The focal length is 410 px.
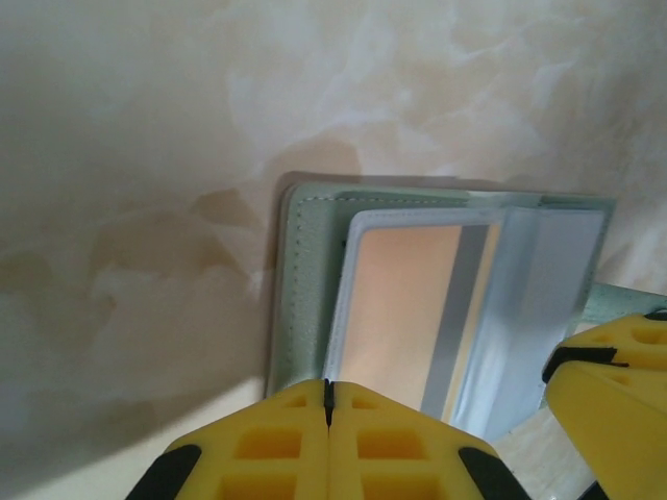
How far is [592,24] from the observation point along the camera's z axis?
0.133 metres

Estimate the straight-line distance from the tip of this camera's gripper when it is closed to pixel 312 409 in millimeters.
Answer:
18

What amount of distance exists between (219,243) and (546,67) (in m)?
0.115

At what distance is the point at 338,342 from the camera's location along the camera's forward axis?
0.106m

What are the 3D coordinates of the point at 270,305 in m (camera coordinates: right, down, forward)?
(-0.013, 0.012, 0.096)

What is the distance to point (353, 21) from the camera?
3.37 inches

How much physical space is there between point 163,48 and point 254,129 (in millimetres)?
21

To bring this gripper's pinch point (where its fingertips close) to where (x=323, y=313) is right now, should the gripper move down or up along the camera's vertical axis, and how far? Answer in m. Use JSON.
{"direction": "up", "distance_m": 0.019}

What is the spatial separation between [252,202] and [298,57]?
3.0cm

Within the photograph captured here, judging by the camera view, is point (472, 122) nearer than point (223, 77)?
No

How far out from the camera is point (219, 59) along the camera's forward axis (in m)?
0.073

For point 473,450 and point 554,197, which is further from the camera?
point 554,197

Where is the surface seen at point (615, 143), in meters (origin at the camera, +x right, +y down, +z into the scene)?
(0.120, -0.046, 0.168)

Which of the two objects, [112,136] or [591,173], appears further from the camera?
[591,173]

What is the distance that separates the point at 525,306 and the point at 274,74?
131 millimetres

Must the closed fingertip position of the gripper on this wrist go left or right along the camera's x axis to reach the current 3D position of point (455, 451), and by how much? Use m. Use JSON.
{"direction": "right", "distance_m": 0.019}

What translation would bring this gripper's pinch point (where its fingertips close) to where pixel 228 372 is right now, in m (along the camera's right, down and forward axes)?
(-0.024, -0.006, 0.002)

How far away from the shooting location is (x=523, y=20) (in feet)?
0.376

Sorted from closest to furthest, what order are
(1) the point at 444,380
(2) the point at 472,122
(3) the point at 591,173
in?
(2) the point at 472,122
(1) the point at 444,380
(3) the point at 591,173

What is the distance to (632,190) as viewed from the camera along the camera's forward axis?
19.2 cm

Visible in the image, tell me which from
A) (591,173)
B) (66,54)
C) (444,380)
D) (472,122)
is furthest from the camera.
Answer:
(591,173)

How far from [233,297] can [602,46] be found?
0.151 metres

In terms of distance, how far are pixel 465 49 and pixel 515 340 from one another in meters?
0.111

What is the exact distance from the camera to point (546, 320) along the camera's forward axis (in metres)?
0.174

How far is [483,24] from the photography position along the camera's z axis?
0.106 meters

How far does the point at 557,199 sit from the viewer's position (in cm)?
15.4

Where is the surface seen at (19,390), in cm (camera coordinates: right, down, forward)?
(-5.4, 2.4, 7.2)
